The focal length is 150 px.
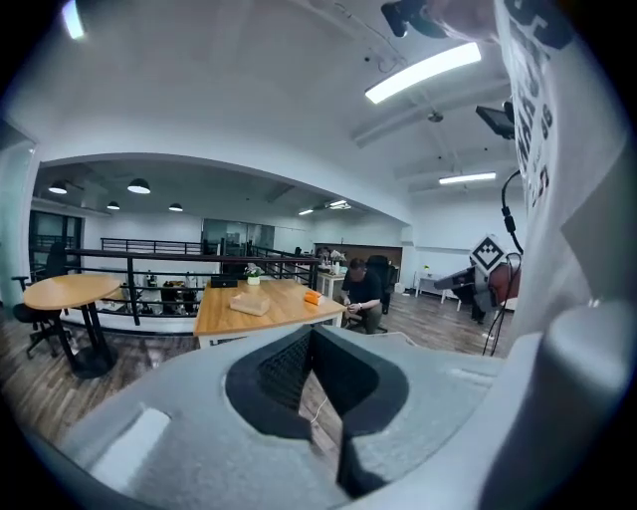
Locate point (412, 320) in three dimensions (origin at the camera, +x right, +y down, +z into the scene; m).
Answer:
(1.870, 1.292, 2.465)

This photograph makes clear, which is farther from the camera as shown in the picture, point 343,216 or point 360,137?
point 343,216

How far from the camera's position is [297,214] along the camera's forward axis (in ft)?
23.264

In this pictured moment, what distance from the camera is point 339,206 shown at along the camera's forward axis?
550.3 centimetres

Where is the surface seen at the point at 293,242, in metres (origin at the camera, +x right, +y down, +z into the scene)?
(-1.070, -0.518, 7.145)

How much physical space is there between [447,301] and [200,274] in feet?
18.603

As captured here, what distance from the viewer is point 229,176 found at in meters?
4.516

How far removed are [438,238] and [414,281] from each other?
4.958 feet

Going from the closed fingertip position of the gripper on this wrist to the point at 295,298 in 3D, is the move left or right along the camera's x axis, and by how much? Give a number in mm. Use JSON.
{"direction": "left", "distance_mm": 182}

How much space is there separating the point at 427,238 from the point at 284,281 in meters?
4.514

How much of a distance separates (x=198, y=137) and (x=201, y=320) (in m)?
2.053

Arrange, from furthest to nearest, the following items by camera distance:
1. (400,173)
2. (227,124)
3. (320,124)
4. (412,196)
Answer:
(412,196), (400,173), (320,124), (227,124)

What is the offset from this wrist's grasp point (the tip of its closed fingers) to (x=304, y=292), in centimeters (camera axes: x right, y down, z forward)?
(-11.9, 32.8, 132.8)

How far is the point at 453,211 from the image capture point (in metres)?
3.390

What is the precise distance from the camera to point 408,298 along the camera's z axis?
377.4cm

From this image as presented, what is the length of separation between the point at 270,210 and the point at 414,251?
6.109 meters

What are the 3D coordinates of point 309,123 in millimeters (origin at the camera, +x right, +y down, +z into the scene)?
(-109, -2255, 2120)

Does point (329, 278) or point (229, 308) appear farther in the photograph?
point (329, 278)

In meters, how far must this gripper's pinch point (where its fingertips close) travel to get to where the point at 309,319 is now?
0.916

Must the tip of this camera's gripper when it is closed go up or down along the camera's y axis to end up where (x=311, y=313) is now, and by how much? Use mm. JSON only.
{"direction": "down", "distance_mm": 361}

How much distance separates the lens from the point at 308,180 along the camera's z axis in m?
2.178

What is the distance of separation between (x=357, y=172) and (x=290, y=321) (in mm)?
3043

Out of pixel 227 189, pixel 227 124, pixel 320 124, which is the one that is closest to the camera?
pixel 227 124

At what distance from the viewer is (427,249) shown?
405.9cm

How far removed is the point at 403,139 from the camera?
242.2cm

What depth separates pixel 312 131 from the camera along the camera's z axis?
2.181m

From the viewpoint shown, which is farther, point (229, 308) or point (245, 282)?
point (245, 282)
